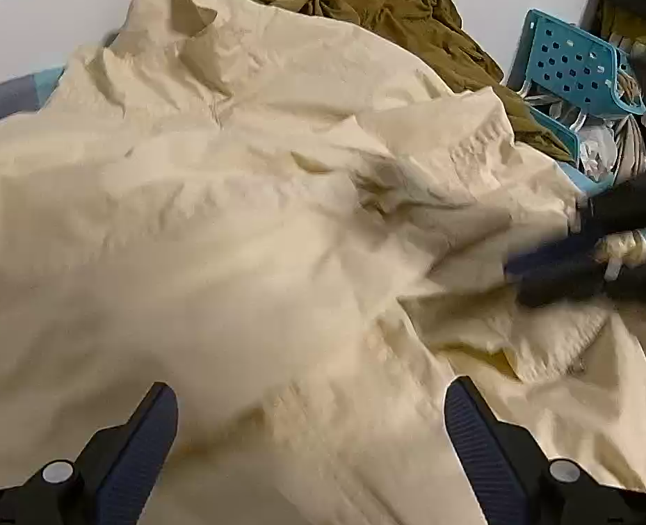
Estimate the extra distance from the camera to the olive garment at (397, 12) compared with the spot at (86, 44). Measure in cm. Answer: approx. 10.3 cm
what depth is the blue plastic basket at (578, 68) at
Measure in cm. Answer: approx. 70.7 cm
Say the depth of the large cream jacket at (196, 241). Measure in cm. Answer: approx. 20.5 cm
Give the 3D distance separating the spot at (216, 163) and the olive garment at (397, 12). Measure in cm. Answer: approx. 33.8 cm
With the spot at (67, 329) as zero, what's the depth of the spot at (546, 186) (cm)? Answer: approx. 17.1 cm
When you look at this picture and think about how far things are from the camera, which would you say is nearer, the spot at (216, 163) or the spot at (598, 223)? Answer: the spot at (598, 223)
